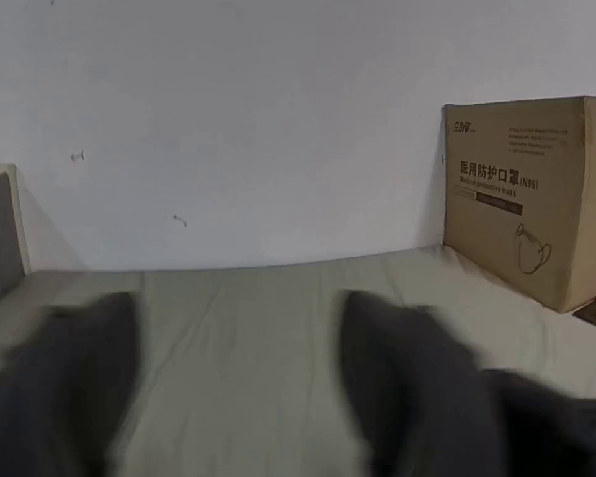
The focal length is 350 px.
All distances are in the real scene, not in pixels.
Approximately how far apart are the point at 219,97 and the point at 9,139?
2.467 ft

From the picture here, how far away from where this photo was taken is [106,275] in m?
1.03

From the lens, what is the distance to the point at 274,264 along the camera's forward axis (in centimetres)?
117.1

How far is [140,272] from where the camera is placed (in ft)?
3.50

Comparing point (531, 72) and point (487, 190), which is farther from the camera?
point (531, 72)

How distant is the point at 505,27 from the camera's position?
3.477ft

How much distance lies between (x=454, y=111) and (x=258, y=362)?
971mm

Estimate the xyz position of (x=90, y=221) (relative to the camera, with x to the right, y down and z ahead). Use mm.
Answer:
(-670, -30, 1019)

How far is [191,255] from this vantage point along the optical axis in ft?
3.65

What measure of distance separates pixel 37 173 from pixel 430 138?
1.34m

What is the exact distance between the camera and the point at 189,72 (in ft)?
3.07

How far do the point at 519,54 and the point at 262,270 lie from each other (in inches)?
49.63

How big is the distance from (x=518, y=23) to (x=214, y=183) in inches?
52.04

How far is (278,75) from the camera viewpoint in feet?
3.24

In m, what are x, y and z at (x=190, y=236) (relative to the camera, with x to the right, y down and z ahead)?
(-0.337, -0.001, 1.091)

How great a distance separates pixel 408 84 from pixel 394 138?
188mm

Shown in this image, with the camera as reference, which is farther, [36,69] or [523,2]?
[523,2]

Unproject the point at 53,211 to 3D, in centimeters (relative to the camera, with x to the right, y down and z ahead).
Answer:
(-80.7, -5.2, 98.5)

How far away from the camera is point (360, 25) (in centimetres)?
98.0

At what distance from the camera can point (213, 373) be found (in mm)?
632
